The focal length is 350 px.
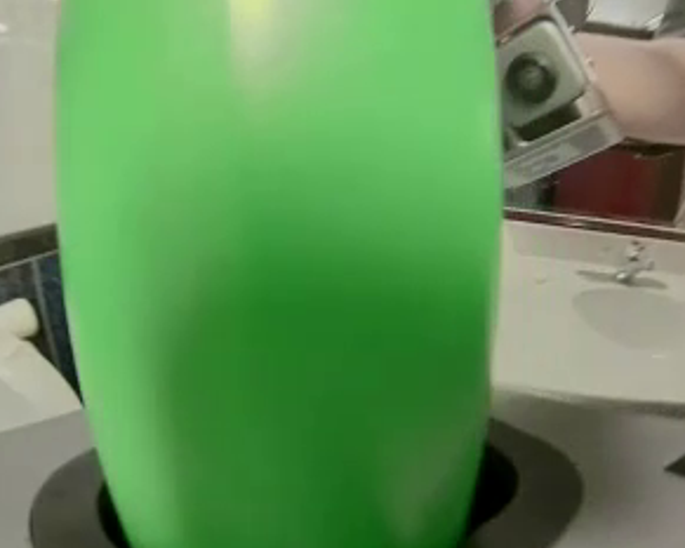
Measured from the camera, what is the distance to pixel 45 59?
0.501 m

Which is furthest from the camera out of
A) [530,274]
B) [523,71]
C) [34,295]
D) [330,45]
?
[530,274]

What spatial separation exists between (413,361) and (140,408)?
1.79 inches

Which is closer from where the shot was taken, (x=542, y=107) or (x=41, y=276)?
(x=542, y=107)

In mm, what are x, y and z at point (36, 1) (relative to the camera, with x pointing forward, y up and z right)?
(422, 533, -634)

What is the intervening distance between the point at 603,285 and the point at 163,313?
1039 millimetres

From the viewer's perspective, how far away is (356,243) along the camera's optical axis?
49 mm

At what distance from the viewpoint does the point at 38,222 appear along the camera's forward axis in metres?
0.616

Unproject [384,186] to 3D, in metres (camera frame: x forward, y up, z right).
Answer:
(0.048, 0.012, 0.006)

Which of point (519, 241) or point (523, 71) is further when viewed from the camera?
point (519, 241)

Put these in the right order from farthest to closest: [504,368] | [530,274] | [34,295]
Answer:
[530,274], [34,295], [504,368]

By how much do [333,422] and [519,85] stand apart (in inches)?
4.65

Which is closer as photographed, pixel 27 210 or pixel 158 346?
pixel 158 346

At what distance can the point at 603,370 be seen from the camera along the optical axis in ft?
1.807

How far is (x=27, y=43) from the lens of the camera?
447 millimetres

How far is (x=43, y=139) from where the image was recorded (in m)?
0.567

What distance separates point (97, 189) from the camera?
4.5 cm

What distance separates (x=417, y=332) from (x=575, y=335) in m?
0.740

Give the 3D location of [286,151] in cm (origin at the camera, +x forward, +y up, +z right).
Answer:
(4.3, 1.6, -0.7)

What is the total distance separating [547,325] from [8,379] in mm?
950

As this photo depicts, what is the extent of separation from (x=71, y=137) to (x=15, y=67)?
0.817 meters

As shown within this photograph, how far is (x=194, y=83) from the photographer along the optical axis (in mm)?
40

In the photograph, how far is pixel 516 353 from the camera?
0.595 metres
